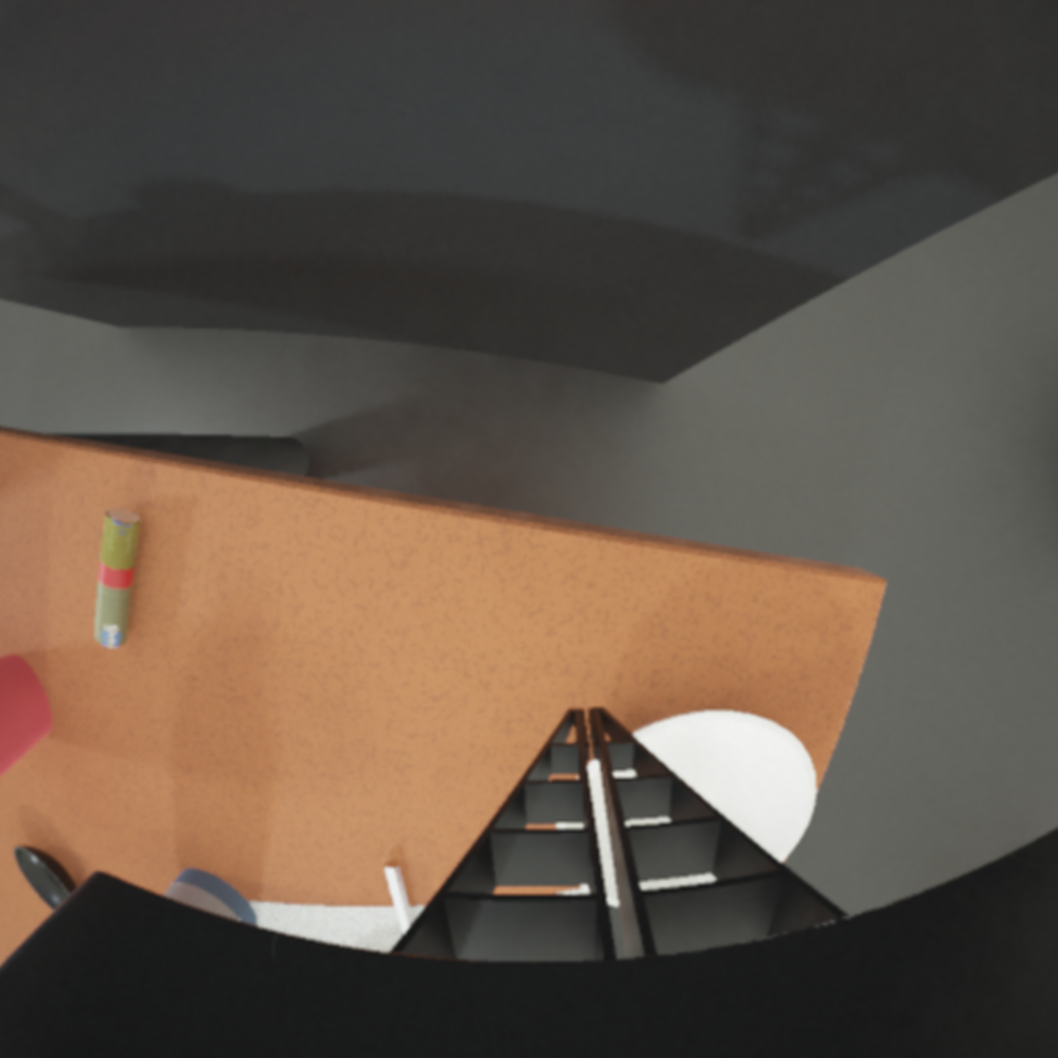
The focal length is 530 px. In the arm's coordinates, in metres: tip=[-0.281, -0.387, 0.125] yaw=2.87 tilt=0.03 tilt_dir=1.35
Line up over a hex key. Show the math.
Hex key: pixel (399, 894)
Going straight down, the gripper lands at: (579, 667)
Gap right in the image ≈ -0.091 m
Gap up in the image ≈ -0.129 m
Image right, in the arm's axes = (cos(yaw), sin(yaw)) = (cos(2.87), sin(2.87)) = (-0.963, 0.268)
Image up, in the arm's axes = (-sin(yaw), cos(yaw)) = (-0.268, -0.963)
Move = gap right · image right + gap up · image up = -0.091 · (-0.963, 0.268) + (-0.129) · (-0.268, -0.963) = (0.122, 0.100) m
New position = tip + move = (-0.281, -0.387) + (0.122, 0.100) = (-0.159, -0.287) m
Length of the move = √(0.122² + 0.100²) = 0.158 m
Lined up before moving (within 0.02 m)? 0.158 ≥ 0.02, so no
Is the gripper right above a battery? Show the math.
Battery: pixel (115, 577)
Going straight down, the gripper lands at: (579, 667)
Gap right in the image ≈ -0.210 m
Gap up in the image ≈ 0.038 m
Image right, in the arm's axes = (cos(yaw), sin(yaw)) = (cos(2.87), sin(2.87)) = (-0.963, 0.268)
Image up, in the arm's axes = (-sin(yaw), cos(yaw)) = (-0.268, -0.963)
Move = gap right · image right + gap up · image up = -0.210 · (-0.963, 0.268) + 0.038 · (-0.268, -0.963) = (0.192, -0.093) m
New position = tip + move = (-0.281, -0.387) + (0.192, -0.093) = (-0.089, -0.480) m
Length of the move = √(0.192² + (-0.093)²) = 0.213 m
Lined up (within 0.02 m)? 0.213 ≥ 0.02, so no
